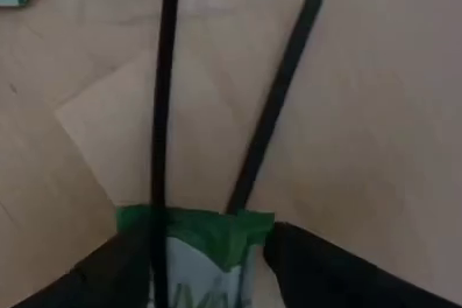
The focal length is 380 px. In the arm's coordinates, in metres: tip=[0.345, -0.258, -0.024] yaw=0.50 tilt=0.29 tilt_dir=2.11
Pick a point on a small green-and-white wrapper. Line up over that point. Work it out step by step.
Small green-and-white wrapper: at (198, 284)
Where the gripper would land: (219, 236)
Offset right in the image ≈ -0.006 m
Offset up in the image ≈ -0.009 m
Image right, in the arm's axes = (cos(yaw), sin(yaw)) = (cos(0.50), sin(0.50)) = (0.878, 0.479)
Image up, in the arm's axes = (-sin(yaw), cos(yaw)) = (-0.479, 0.878)
Move = offset right × image right + offset up × image up = -0.006 × (0.878, 0.479) + (-0.009) × (-0.479, 0.878) = (-0.001, -0.011) m
Target = tip + move = (0.345, -0.258) + (-0.001, -0.011) = (0.344, -0.269) m
Length of the move = √((-0.001)² + (-0.011)²) = 0.011 m
Lined up to begin with (within 0.02 m)? 0.011 < 0.02, so yes
